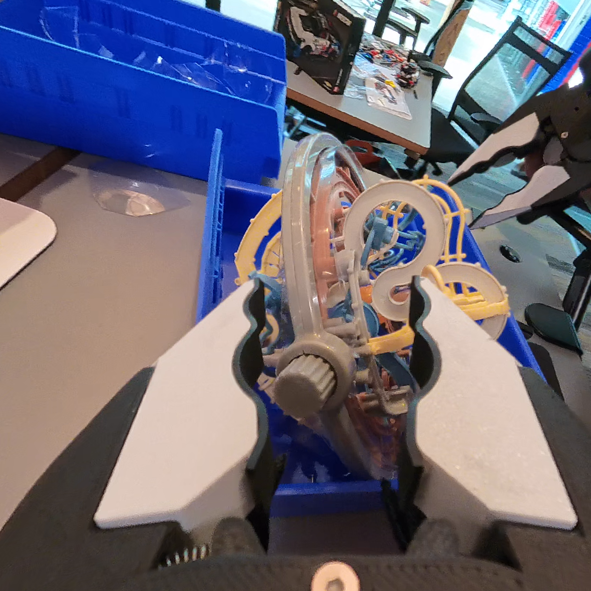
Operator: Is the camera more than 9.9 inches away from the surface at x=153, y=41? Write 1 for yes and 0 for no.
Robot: 1
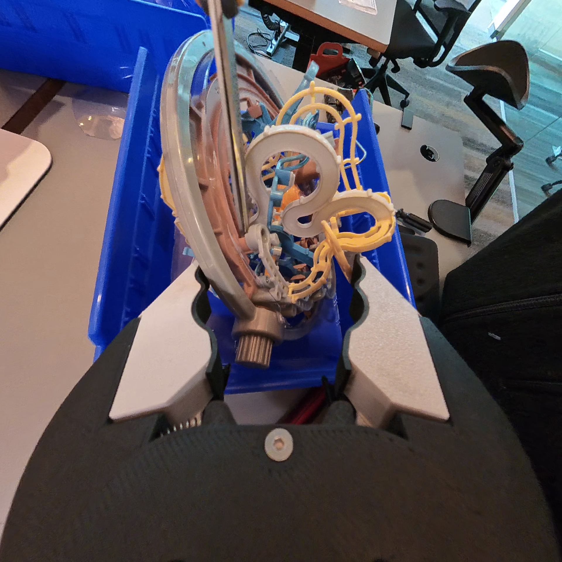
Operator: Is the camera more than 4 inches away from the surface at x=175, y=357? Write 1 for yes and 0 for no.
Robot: 0
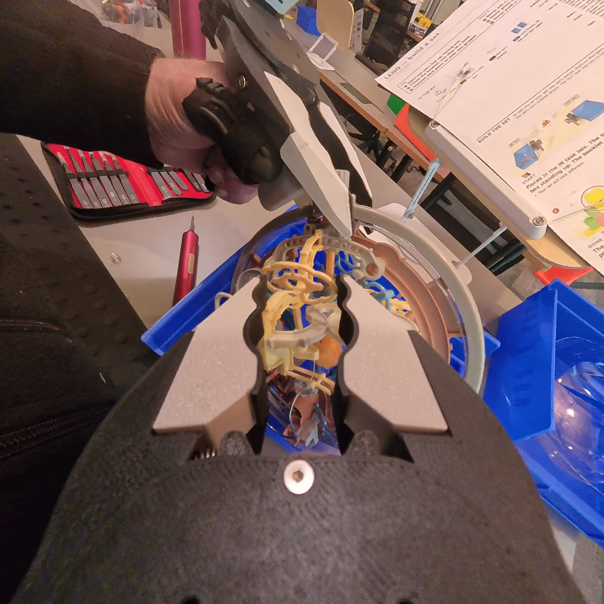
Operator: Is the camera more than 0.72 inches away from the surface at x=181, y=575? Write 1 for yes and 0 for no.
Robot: 1
